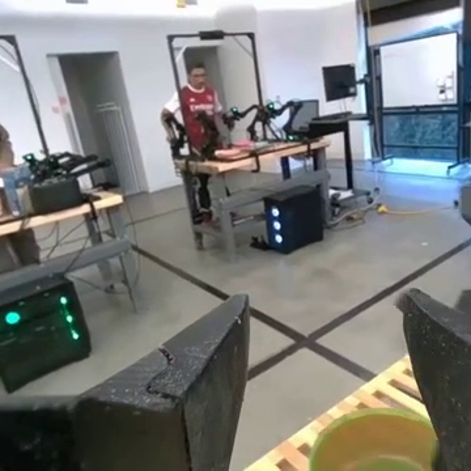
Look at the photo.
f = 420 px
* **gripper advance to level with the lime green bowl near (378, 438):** 214 mm
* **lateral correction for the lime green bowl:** right 75 mm
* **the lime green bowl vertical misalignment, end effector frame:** down 258 mm
